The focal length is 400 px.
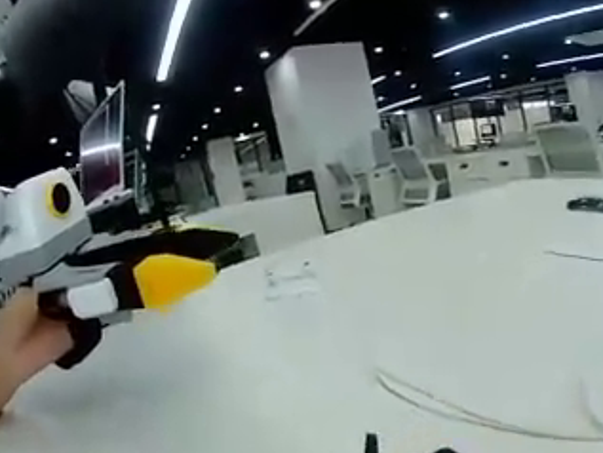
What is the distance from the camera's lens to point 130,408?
0.803 ft

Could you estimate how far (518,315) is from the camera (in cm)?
23.2

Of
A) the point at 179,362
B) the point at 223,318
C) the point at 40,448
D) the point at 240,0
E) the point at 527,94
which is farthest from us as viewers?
the point at 527,94

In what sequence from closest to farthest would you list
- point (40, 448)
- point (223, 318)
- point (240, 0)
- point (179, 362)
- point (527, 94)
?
point (40, 448)
point (179, 362)
point (223, 318)
point (240, 0)
point (527, 94)

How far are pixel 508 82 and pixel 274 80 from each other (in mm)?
3426

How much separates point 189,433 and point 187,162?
233.90 inches

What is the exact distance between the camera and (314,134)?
4900mm

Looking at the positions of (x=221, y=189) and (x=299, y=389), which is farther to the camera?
(x=221, y=189)

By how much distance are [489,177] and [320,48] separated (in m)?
3.35

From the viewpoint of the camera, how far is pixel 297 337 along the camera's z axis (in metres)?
0.30

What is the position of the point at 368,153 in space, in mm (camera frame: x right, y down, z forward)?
(696, -806, 4277)

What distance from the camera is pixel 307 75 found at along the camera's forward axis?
16.161 ft

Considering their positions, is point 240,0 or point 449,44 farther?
point 449,44

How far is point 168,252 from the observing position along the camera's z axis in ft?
0.94

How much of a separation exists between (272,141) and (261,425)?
5849 millimetres

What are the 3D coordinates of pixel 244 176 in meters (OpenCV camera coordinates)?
(-0.844, -0.752, 5.850)

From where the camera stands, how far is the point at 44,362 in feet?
0.86

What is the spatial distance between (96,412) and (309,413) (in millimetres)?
176

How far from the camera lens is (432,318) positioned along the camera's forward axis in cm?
26.4

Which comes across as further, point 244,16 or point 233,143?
point 233,143

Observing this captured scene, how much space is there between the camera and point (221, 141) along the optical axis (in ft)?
19.17

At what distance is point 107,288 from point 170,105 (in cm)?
624.3

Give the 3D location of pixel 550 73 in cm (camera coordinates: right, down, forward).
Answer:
(364.2, -258.4, 503.5)
